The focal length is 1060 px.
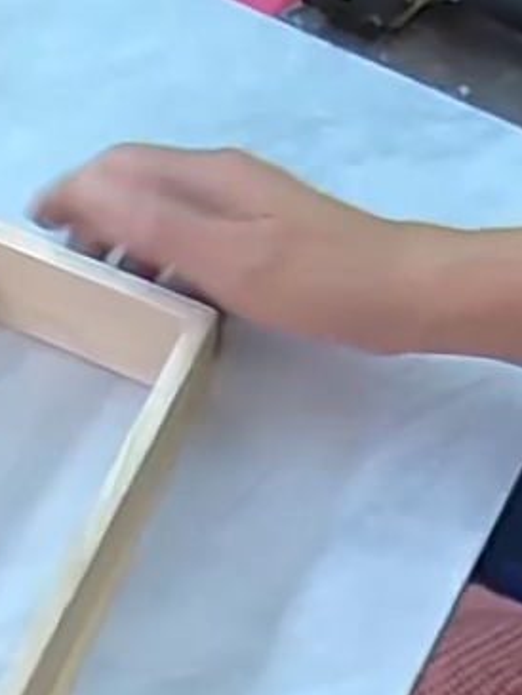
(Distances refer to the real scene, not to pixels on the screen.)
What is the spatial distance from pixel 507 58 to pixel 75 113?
226 millimetres

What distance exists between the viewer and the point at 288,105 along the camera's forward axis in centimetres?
50.6

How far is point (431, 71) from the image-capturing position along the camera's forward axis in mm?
552

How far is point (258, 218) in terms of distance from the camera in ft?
1.158

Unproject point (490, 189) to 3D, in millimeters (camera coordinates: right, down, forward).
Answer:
(106, -74, 494)

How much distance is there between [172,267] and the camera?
1.170ft

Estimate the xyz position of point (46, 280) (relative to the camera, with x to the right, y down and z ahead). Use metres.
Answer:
(-0.078, -0.024, 0.385)

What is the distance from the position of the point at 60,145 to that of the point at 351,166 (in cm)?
13.6

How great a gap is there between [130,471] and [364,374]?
12.3 cm

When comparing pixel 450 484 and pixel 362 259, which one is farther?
pixel 450 484

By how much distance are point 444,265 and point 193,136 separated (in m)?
0.184

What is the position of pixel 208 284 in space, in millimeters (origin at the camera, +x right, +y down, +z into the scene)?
(-18, -21, 358)

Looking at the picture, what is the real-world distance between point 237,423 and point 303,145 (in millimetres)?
155

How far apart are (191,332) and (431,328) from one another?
0.082 metres

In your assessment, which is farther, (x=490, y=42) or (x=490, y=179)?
(x=490, y=42)

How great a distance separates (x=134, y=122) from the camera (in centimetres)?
49.7

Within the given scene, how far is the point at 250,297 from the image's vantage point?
0.358m

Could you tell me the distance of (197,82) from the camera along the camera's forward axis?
511 mm

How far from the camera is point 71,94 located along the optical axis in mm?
504

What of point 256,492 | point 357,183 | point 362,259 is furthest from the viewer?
point 357,183

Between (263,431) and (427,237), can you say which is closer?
(427,237)

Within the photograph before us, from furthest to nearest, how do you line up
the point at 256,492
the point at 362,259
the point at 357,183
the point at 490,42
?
the point at 490,42 > the point at 357,183 > the point at 256,492 > the point at 362,259

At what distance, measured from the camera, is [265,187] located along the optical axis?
0.362 metres
